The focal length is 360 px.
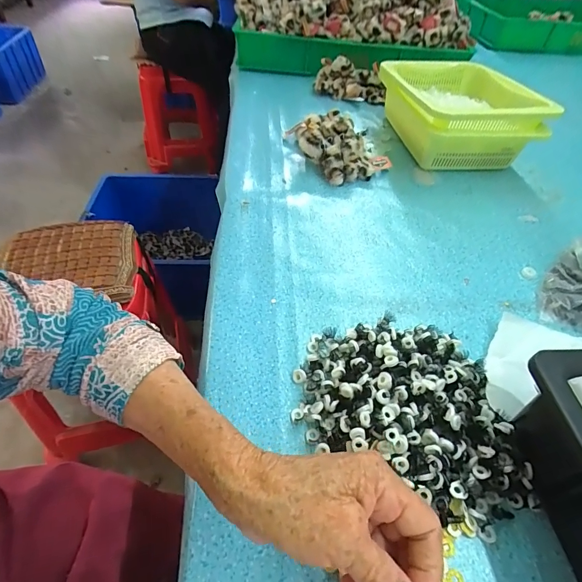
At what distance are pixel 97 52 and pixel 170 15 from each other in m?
1.26

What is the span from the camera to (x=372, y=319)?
39.3 centimetres

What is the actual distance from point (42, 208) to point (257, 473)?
2.06 meters

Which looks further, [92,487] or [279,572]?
[92,487]

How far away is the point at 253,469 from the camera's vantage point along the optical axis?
8.12 inches

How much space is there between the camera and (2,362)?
23.2 cm

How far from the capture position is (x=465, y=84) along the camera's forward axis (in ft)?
2.21

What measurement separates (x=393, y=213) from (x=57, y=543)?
1.777 feet

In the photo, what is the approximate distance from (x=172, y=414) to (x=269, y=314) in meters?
0.17

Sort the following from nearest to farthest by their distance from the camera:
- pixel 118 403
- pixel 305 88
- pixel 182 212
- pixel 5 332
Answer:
pixel 5 332
pixel 118 403
pixel 305 88
pixel 182 212

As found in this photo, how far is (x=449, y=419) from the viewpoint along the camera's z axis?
0.30 meters

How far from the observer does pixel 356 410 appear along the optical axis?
0.30 meters

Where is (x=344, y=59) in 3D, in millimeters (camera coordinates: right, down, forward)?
(106, -457, 718)

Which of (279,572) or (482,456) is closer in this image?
(279,572)

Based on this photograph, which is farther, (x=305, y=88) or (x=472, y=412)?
(x=305, y=88)

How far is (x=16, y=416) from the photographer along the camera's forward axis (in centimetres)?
95.0

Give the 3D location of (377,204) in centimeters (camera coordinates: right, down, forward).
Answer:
(12.6, -12.7, 53.0)

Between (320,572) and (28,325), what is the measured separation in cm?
26.0

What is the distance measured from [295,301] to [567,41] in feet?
3.86

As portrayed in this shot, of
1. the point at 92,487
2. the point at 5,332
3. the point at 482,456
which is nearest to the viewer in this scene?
the point at 5,332

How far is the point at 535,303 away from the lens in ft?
1.37

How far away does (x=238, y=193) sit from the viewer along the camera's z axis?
0.52 m

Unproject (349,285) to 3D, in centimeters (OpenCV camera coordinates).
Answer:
(6.8, -0.6, 42.3)
